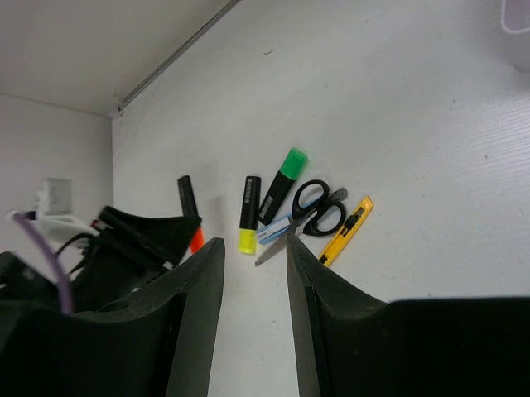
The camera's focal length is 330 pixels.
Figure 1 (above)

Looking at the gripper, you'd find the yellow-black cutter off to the right in this shot.
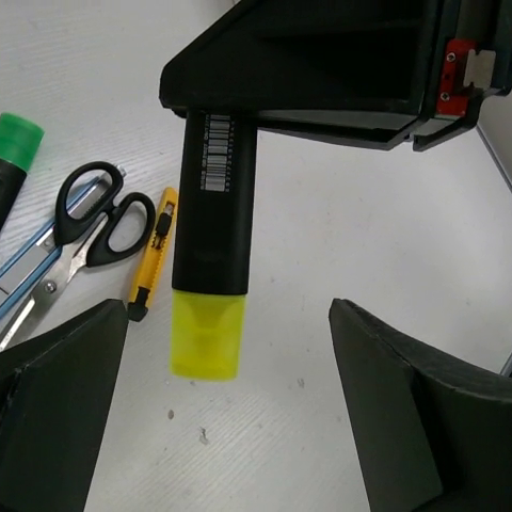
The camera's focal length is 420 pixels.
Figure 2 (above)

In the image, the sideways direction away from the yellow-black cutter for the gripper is right.
